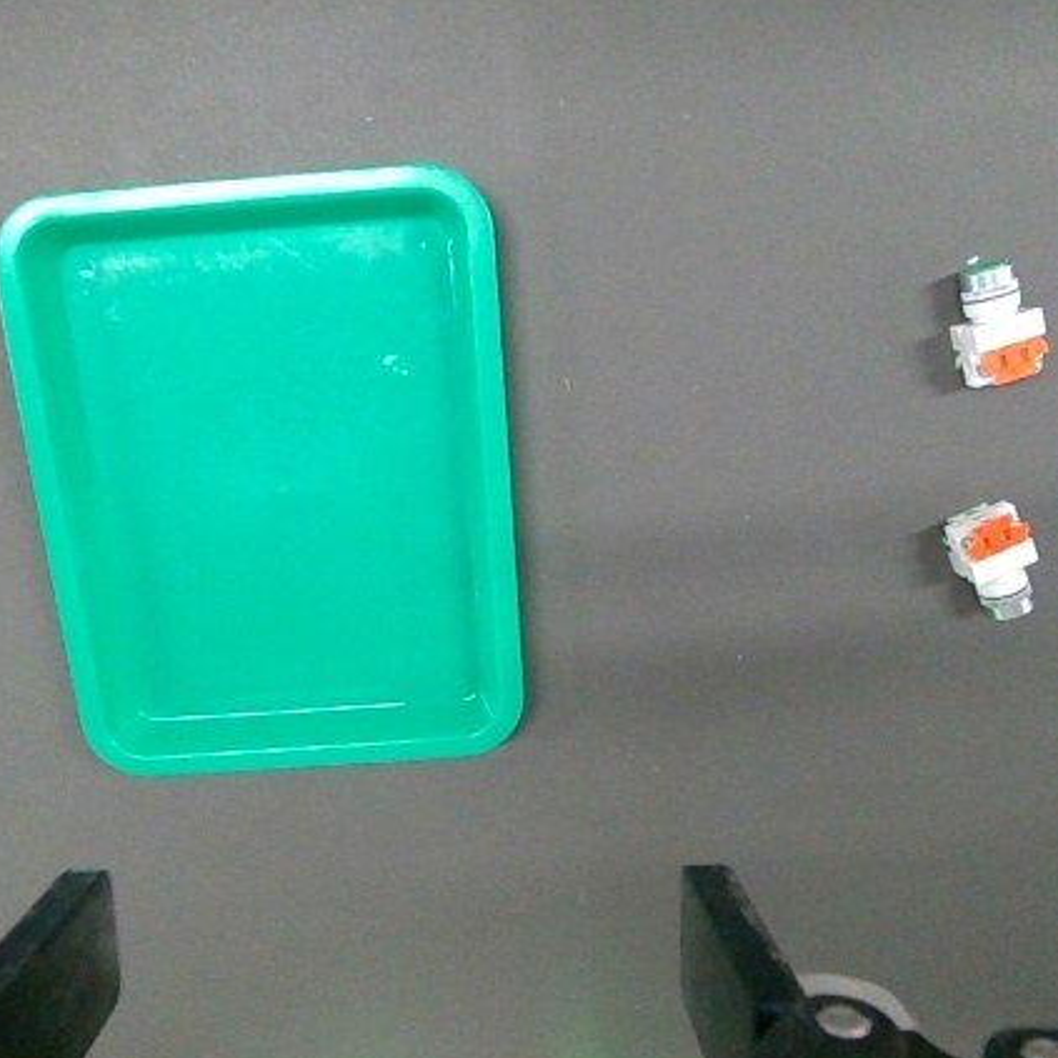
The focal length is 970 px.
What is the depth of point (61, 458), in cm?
53.8
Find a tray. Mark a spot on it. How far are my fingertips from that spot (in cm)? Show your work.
Where the fingertips would meet: at (401, 932), depth: about 16.4 cm
Tray: at (258, 366), depth: about 54.6 cm
Ahead = object depth - fingertip depth = 54.6 - 16.4 = 38.2 cm
Right of the fingertips: about -10.5 cm
Down from the fingertips: about -17.5 cm
Total distance = sqrt(ahead^2 + right^2 + down^2) = sqrt(38.2^2 + (-10.5)^2 + (-17.5)^2) = 43.3 cm
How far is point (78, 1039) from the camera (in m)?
0.137
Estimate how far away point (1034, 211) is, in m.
0.522
